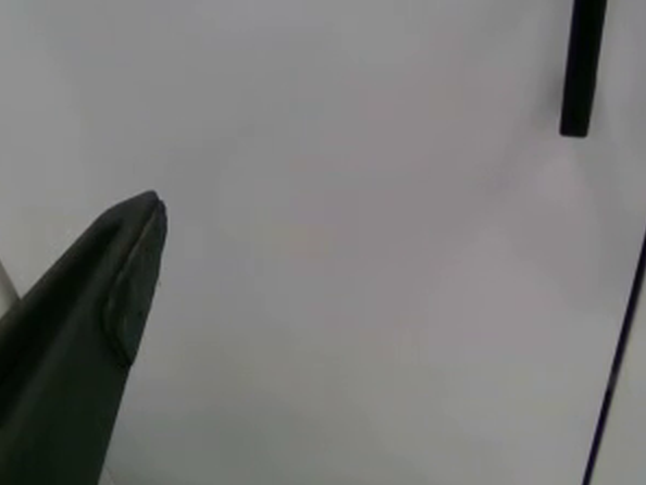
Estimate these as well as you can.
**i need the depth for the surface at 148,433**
About 57.1cm from the camera.

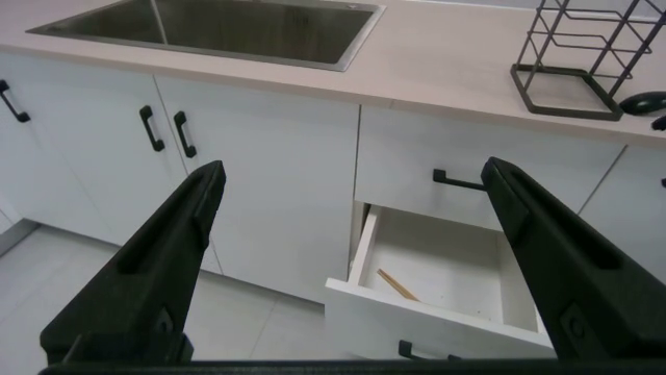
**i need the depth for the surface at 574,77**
About 56.1cm from the camera.

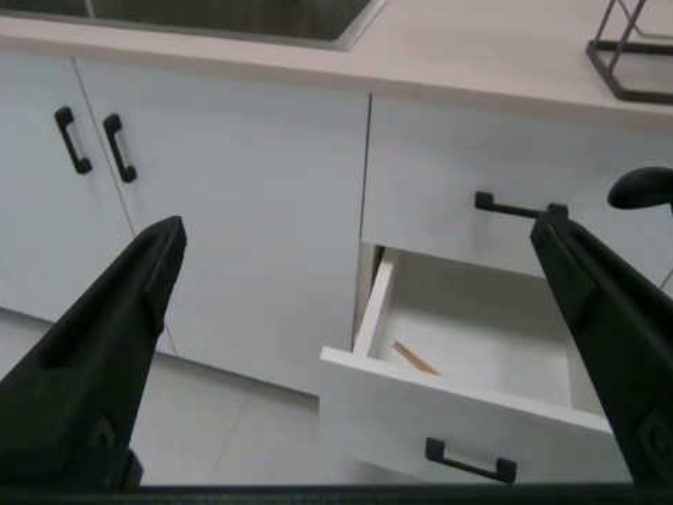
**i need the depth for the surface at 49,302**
About 95.4cm from the camera.

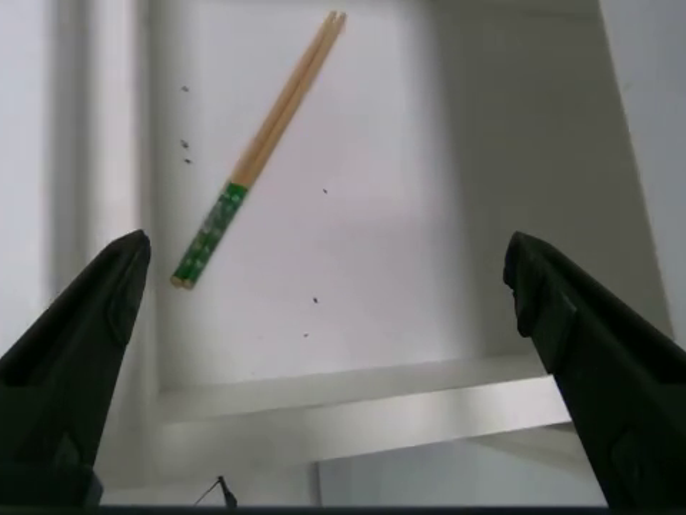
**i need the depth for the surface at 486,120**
About 36.8cm from the camera.

